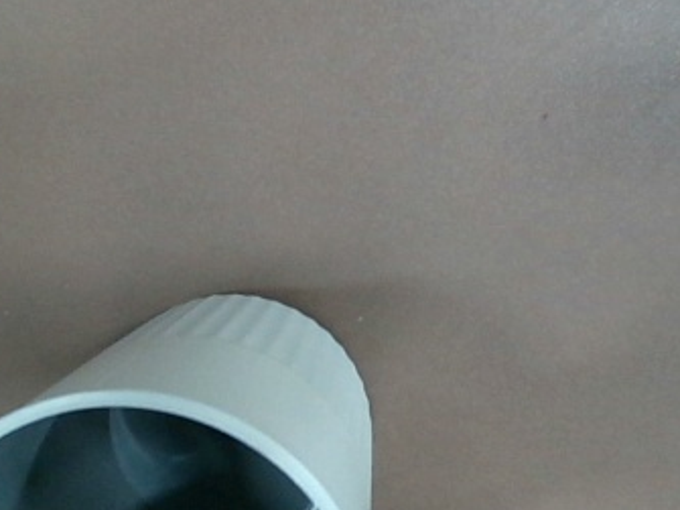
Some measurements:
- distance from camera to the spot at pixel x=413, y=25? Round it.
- approx. 21 cm
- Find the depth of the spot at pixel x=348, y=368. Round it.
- approx. 22 cm
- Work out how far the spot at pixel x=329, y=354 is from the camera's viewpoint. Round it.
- approx. 21 cm
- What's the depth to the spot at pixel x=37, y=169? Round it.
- approx. 22 cm
